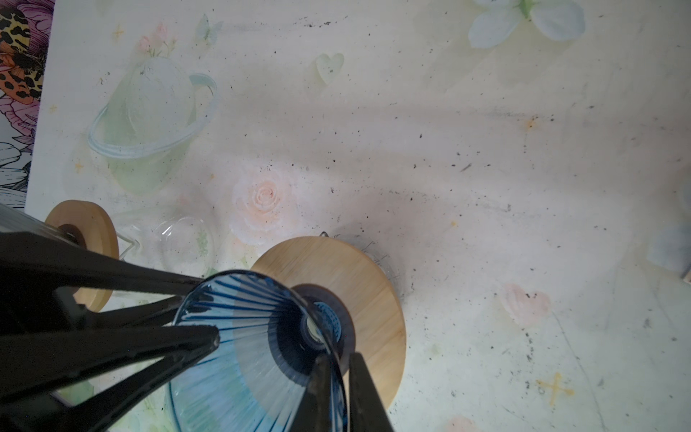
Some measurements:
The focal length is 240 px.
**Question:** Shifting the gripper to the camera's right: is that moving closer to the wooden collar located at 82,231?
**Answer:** no

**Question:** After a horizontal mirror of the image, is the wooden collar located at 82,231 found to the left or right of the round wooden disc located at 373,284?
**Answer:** right

